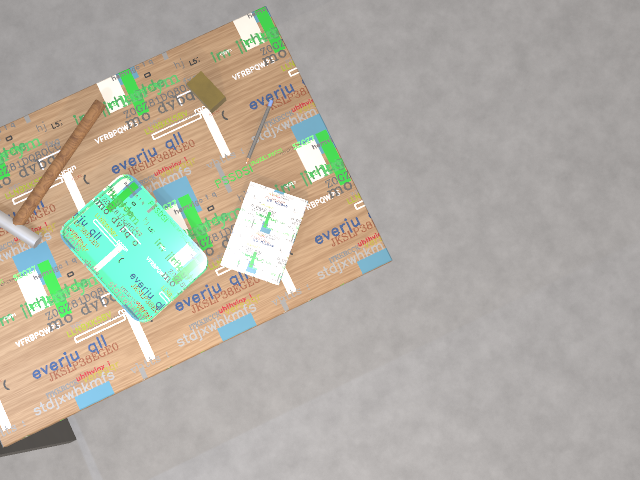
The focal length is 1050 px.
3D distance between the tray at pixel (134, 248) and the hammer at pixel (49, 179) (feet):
0.7
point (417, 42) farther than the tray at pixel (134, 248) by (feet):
2.5
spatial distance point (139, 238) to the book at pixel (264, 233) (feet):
0.8
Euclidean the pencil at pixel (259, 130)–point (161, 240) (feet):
1.0
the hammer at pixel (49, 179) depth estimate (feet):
6.8
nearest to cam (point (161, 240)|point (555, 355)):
point (161, 240)
